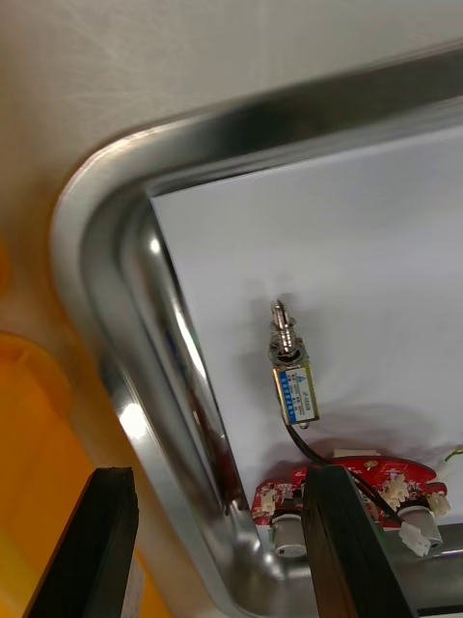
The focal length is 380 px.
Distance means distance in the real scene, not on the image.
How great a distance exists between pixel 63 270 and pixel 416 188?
4.41 inches

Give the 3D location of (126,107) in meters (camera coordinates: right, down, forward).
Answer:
(-0.028, -0.057, 0.111)

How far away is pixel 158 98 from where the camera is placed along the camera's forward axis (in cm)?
11.0

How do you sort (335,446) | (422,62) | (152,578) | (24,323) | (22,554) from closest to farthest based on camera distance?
(422,62), (22,554), (24,323), (335,446), (152,578)

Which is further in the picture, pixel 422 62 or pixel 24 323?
pixel 24 323

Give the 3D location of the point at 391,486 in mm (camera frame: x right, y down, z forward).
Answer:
(75, 83, 166)

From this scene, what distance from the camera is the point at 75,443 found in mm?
173

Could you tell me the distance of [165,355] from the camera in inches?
5.53

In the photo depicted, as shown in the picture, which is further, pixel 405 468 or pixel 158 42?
pixel 405 468

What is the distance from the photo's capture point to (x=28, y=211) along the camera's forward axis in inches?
4.96

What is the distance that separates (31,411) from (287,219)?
0.120 meters

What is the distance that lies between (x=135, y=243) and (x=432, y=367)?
0.421 ft

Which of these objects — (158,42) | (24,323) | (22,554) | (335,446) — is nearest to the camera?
(158,42)

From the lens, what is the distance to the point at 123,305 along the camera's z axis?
12.3 centimetres

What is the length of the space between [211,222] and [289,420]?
0.266 feet

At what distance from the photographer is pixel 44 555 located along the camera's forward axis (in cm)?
13.4

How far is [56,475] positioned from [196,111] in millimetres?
146

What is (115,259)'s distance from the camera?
4.56 inches

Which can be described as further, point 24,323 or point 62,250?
point 24,323

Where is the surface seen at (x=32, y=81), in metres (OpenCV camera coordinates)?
(-0.054, -0.063, 0.107)

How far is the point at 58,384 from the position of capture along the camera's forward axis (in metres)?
0.155

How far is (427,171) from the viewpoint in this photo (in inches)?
4.68

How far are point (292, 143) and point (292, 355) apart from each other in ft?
0.251
